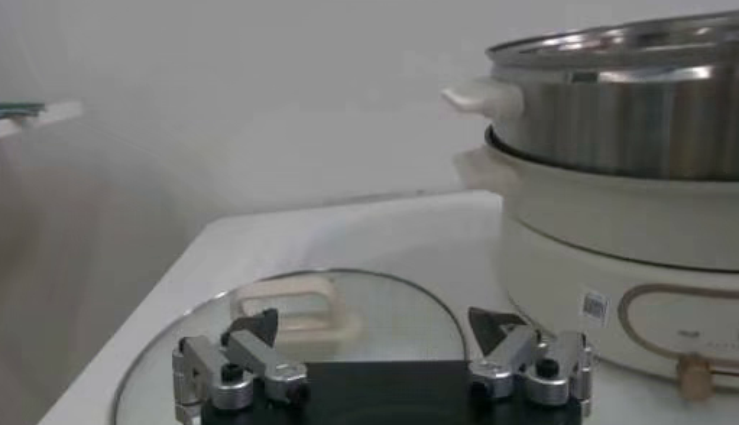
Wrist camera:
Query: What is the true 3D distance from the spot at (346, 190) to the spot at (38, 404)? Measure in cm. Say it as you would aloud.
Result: seventy-six centimetres
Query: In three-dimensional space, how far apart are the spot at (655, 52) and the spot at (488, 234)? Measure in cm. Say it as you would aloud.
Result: thirty-four centimetres
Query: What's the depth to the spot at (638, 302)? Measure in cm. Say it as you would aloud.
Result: thirty-one centimetres
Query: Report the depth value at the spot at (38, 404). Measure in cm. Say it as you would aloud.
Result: ninety centimetres
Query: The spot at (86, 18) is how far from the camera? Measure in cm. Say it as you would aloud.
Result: sixty-four centimetres
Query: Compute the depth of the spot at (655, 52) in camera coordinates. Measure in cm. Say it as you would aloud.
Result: twenty-five centimetres
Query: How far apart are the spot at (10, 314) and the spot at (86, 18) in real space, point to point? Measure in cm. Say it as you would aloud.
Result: fifty-five centimetres
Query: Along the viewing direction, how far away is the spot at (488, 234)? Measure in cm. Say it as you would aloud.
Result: fifty-eight centimetres
